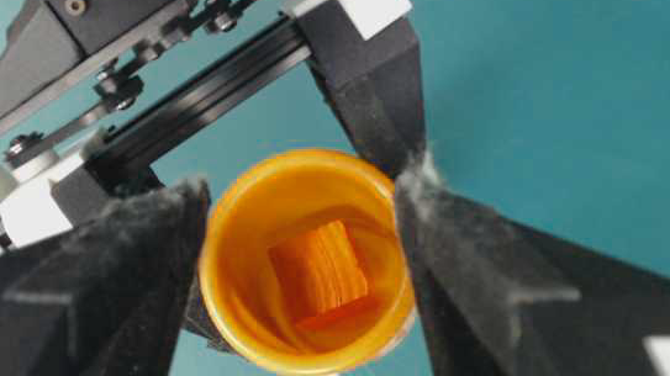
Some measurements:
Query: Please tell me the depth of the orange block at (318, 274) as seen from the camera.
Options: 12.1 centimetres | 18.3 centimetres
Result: 18.3 centimetres
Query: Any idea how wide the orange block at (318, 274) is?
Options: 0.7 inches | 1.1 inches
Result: 0.7 inches
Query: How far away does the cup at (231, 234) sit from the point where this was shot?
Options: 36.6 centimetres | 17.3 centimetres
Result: 17.3 centimetres
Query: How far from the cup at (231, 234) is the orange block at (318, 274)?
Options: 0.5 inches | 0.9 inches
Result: 0.9 inches
